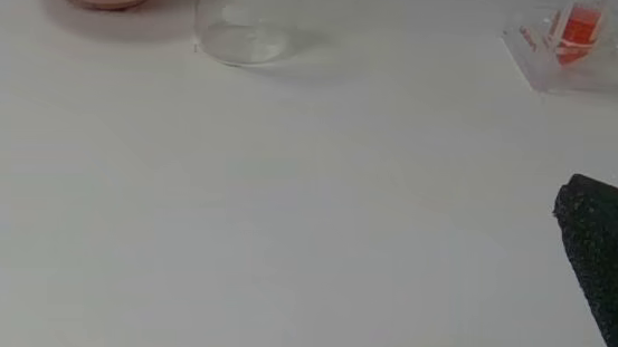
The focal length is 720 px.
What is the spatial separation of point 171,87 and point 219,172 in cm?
9.5

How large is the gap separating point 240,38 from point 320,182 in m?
0.142

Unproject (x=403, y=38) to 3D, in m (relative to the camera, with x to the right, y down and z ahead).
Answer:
(0.069, -0.101, 0.565)

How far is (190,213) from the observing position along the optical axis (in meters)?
0.384

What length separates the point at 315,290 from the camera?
1.150ft

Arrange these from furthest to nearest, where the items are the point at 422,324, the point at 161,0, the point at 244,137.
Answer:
the point at 161,0 → the point at 244,137 → the point at 422,324

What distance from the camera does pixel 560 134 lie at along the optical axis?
48.5 cm

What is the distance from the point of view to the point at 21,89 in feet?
1.504

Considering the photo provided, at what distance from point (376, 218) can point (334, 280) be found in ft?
0.181

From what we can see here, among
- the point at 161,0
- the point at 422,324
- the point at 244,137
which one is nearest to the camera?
the point at 422,324

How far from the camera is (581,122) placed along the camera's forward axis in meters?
0.500

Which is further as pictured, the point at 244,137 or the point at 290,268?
the point at 244,137

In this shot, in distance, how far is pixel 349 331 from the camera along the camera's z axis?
33.4 centimetres

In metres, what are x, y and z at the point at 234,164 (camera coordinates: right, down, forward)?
(-0.045, -0.005, 0.423)

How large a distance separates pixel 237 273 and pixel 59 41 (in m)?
0.256

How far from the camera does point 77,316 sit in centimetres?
31.9

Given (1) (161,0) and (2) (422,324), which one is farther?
(1) (161,0)

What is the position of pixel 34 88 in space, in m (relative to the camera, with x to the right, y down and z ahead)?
(-0.181, -0.056, 0.460)

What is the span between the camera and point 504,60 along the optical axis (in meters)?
0.555

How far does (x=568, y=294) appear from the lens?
0.371 metres

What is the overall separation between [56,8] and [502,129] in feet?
1.114
